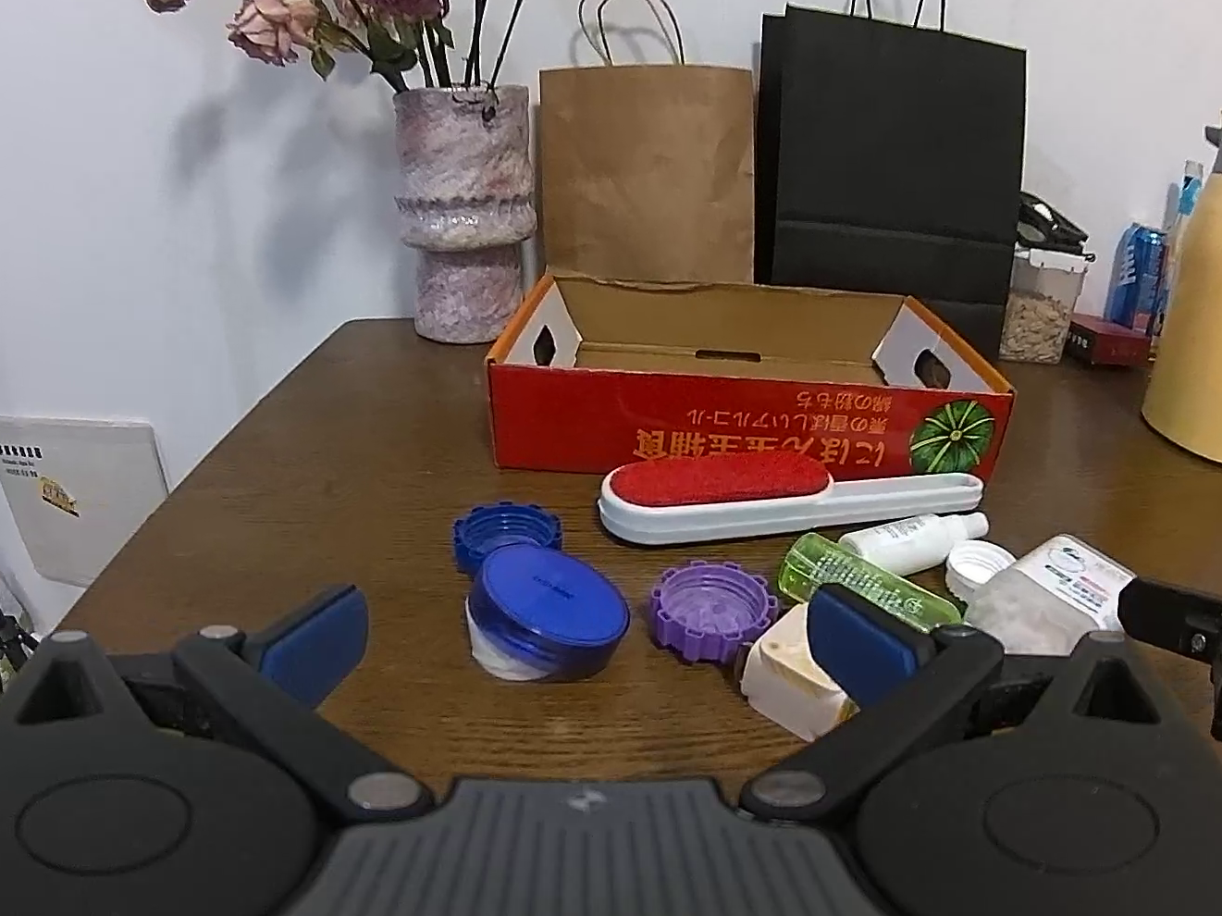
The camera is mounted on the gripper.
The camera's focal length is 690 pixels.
In reality, the blue-lidded white jar at (x=544, y=613) is 68 millimeters wide.
In the depth comparison of the blue-lidded white jar at (x=544, y=613) and the black bag at (x=888, y=167), the closer one is the blue-lidded white jar.
The z-distance from the camera to the purple cap is 285 millimeters.
The camera's distance to the brown bag at (x=647, y=150) comes out to 615 millimeters.
The vector from the brown bag at (x=647, y=150) to the purple cap at (x=709, y=610) has a length of 469 millimeters.
